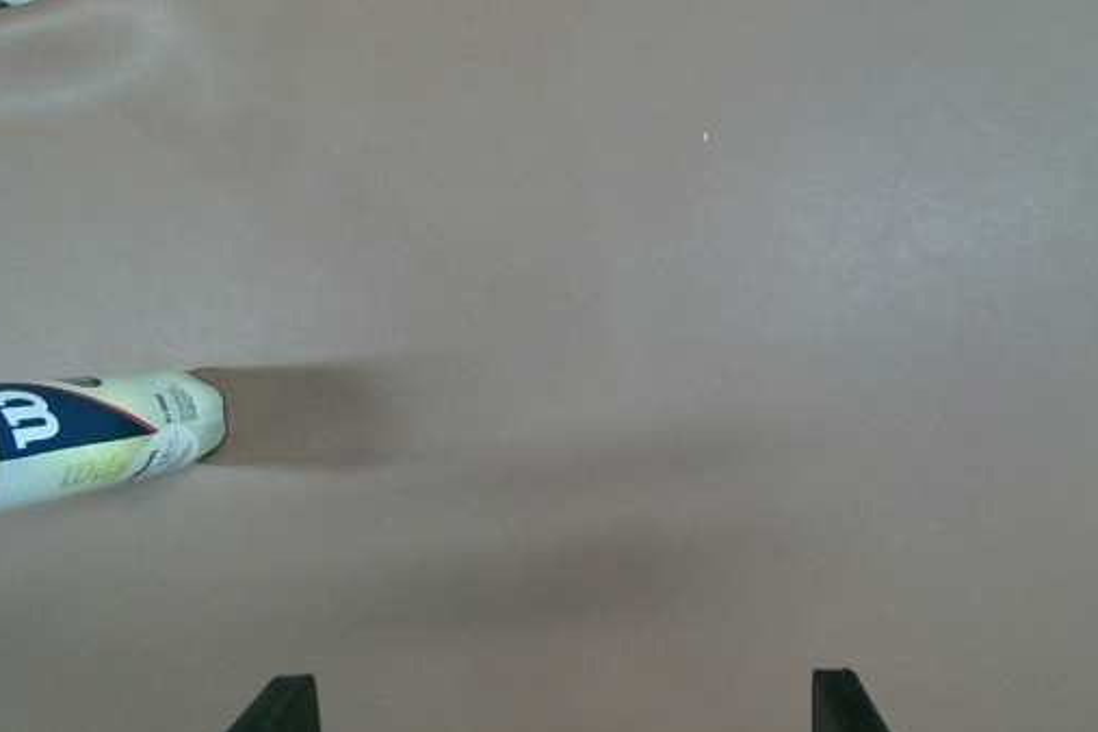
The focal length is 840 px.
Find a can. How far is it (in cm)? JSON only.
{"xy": [7, 445], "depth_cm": 44.3}
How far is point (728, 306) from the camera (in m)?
0.566
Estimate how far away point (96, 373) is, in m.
0.648
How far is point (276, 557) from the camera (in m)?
0.634
